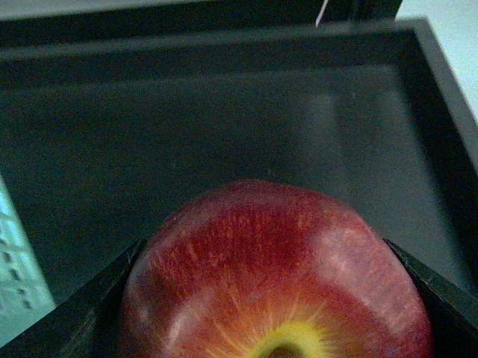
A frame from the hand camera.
fingertips → the apple (cm) = 4.4
